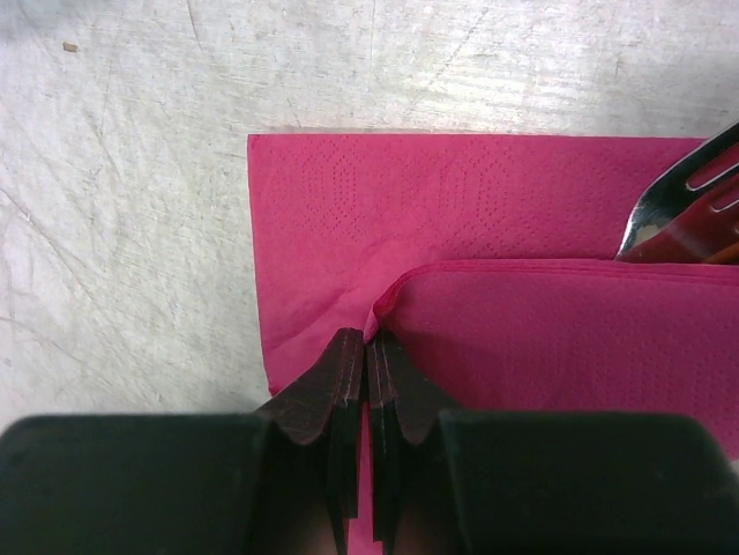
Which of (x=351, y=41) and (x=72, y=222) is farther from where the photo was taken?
(x=72, y=222)

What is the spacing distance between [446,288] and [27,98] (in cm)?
23.5

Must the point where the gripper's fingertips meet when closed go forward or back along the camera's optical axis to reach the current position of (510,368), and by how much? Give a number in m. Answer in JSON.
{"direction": "back", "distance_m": 0.021}

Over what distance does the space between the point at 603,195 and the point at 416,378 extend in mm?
68

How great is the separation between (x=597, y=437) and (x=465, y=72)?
11.6cm

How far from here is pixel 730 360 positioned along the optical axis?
0.105 metres

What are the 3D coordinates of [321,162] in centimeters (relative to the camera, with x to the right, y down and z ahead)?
(-1.5, -3.8, 15.2)

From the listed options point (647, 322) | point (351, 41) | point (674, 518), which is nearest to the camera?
point (674, 518)

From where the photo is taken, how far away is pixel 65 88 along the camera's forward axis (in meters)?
0.210

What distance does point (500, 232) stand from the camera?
0.424ft

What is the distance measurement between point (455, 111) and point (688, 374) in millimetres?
90

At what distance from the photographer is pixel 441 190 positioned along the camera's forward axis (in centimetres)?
13.5

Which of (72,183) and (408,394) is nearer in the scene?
(408,394)

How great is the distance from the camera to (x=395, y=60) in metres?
0.133

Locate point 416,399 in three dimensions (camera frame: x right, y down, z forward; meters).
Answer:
(0.009, 0.023, 0.086)

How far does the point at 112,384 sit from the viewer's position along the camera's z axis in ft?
0.842

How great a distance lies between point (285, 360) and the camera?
7.14 inches

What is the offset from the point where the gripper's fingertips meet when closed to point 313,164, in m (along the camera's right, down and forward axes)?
(-0.015, -0.056, 0.004)

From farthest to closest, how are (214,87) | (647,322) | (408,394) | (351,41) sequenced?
(214,87) → (351,41) → (647,322) → (408,394)

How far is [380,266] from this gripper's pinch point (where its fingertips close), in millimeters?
23

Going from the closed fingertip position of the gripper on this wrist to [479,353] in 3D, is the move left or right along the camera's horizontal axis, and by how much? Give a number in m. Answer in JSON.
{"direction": "right", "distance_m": 0.035}

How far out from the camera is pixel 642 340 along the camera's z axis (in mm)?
113

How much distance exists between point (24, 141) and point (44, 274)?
75mm

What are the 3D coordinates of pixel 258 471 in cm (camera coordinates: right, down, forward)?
(-0.8, 1.5, 3.4)

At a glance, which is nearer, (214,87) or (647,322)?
(647,322)

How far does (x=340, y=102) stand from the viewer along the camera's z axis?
145 mm
